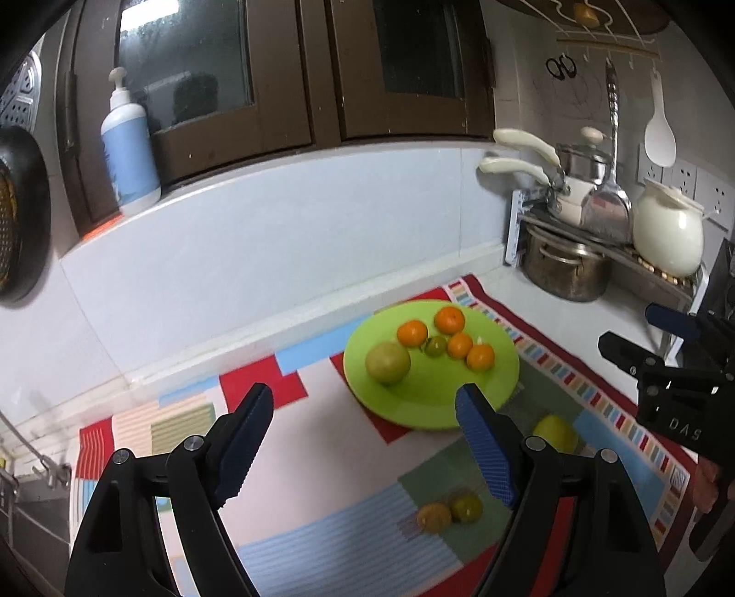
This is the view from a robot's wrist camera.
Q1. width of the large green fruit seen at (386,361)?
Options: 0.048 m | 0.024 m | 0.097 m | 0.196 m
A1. 0.048 m

